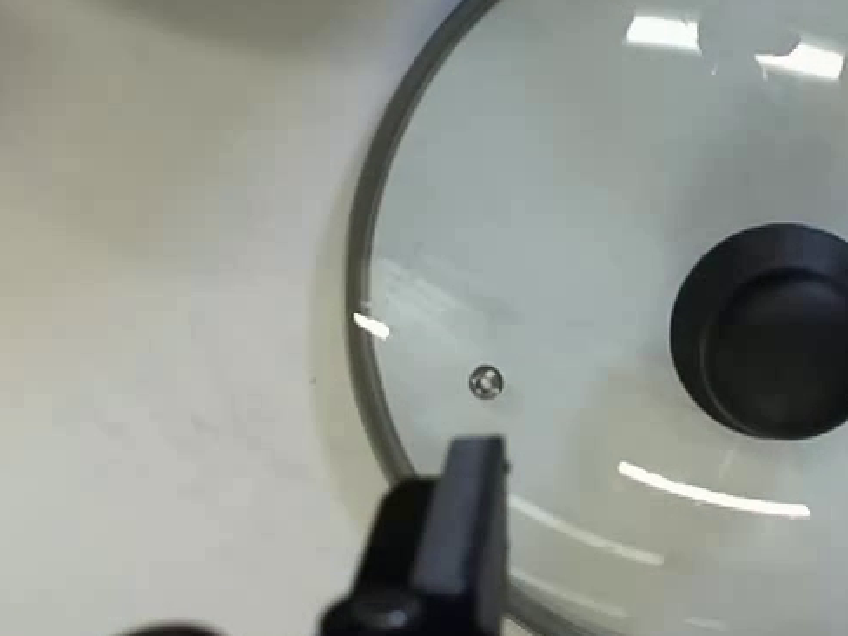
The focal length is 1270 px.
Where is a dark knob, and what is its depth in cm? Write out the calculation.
Position in the image: (782, 315)
Edges: (781, 225), (781, 438)
Apparent span = 438 - 225 = 213 px
Real span ~ 5.7 cm
Depth = focal length * real span / apparent span = 1270 * 5.7 / 213 = 34.0 cm
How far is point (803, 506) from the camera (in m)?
0.399
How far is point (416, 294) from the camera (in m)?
0.384
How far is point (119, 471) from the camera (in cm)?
40.2
